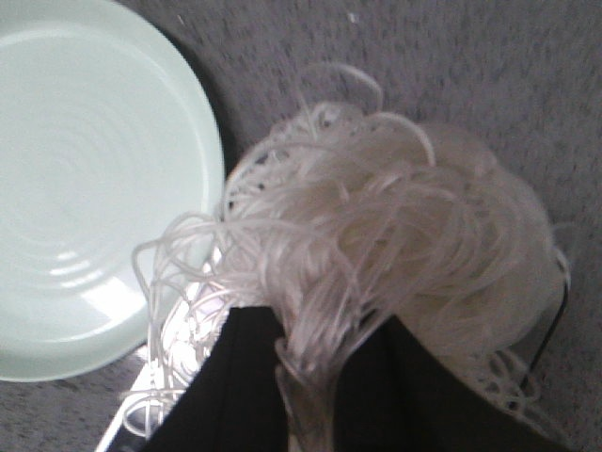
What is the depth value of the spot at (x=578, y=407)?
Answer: Around 9 inches.
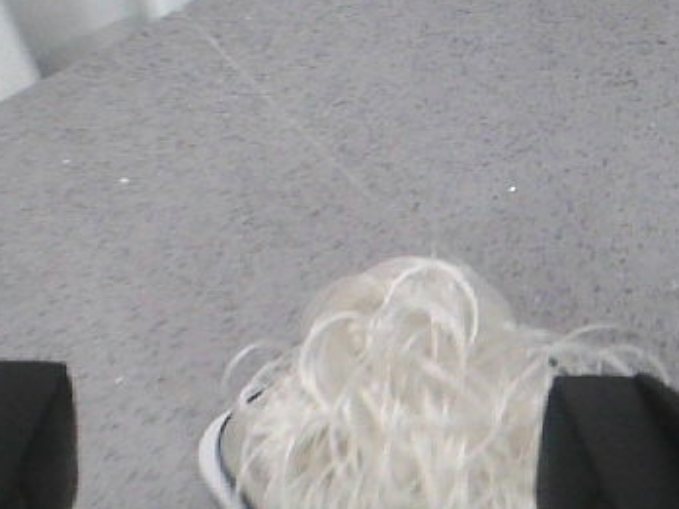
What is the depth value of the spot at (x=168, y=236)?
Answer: Around 20 inches.
